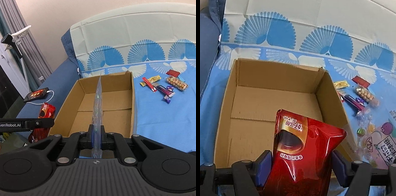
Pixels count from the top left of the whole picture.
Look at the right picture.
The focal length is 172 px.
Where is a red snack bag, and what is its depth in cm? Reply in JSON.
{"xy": [305, 149], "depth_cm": 14.3}
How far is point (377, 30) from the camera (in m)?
0.75
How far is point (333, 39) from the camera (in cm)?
74.7
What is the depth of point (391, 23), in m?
0.73
